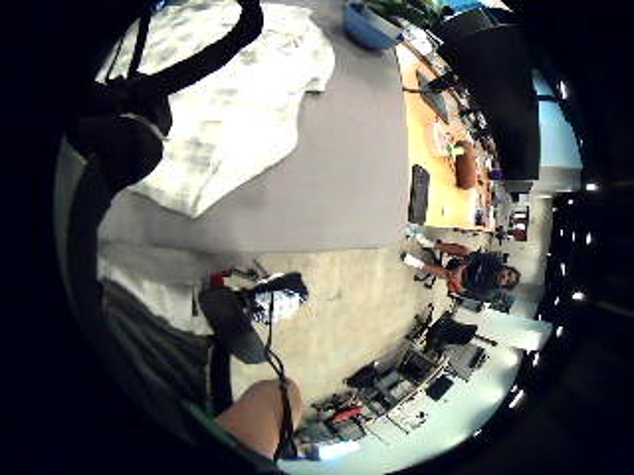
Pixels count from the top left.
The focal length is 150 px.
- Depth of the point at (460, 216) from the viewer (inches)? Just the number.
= 22.1
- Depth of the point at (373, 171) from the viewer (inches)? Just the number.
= 9.3
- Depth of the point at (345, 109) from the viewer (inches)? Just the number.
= 8.0
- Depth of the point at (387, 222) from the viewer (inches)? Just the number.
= 10.4
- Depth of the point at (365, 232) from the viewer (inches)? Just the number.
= 9.6
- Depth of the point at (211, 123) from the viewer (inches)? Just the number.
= 4.6
